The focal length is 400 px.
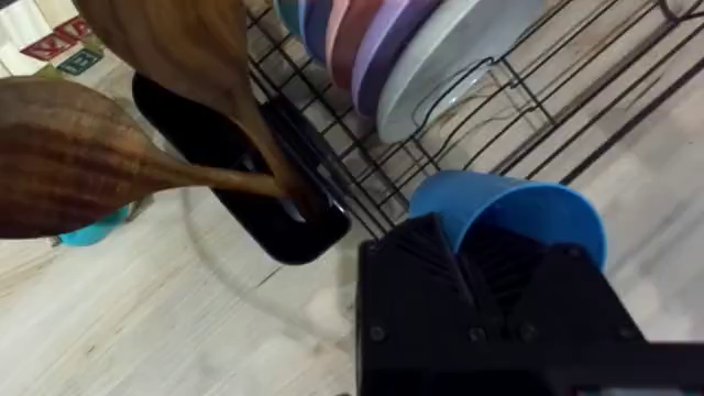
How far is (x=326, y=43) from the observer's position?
25.0 cm

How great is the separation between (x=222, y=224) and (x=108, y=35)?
0.751ft

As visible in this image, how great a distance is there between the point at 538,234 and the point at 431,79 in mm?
164

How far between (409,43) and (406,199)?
0.175 meters

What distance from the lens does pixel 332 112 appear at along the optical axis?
14.42 inches

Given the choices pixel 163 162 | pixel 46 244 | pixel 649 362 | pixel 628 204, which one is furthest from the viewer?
pixel 628 204

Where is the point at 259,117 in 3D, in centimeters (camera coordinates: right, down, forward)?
(-5.1, -4.8, 22.6)

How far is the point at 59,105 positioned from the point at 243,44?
8.4 cm

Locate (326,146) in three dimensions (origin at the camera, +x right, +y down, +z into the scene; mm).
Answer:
(-21, -51, 368)

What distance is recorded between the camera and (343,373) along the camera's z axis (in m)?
0.386

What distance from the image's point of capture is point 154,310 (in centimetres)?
36.9

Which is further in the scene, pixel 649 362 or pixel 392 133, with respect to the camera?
pixel 392 133

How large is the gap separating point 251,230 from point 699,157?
0.443 m

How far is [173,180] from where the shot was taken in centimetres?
21.1

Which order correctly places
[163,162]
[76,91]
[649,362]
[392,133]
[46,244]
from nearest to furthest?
[649,362]
[76,91]
[163,162]
[392,133]
[46,244]

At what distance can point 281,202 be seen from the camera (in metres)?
0.309

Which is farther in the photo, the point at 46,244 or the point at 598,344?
the point at 46,244

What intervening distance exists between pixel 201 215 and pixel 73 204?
186 mm

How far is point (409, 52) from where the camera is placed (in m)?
0.223

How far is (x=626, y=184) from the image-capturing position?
396 millimetres

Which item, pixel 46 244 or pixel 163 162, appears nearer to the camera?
pixel 163 162

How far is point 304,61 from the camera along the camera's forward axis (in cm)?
36.6

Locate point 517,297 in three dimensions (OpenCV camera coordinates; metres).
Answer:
(0.058, 0.033, 0.137)
